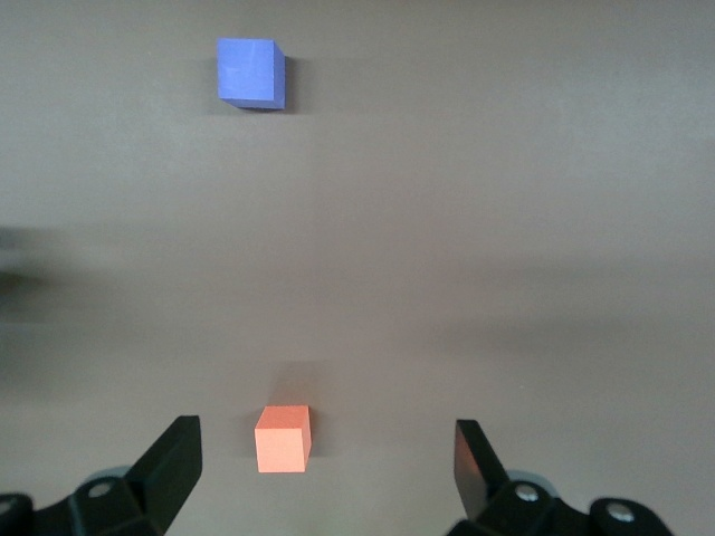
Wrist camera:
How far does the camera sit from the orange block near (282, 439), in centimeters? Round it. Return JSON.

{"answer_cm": 54}

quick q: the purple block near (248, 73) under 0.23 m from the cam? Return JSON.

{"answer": false}

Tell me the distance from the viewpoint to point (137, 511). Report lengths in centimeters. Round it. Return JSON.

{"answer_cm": 11}

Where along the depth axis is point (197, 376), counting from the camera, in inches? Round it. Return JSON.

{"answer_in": 23}

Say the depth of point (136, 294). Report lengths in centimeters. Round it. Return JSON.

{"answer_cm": 57}

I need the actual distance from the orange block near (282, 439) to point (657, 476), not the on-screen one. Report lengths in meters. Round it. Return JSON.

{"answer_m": 0.53}

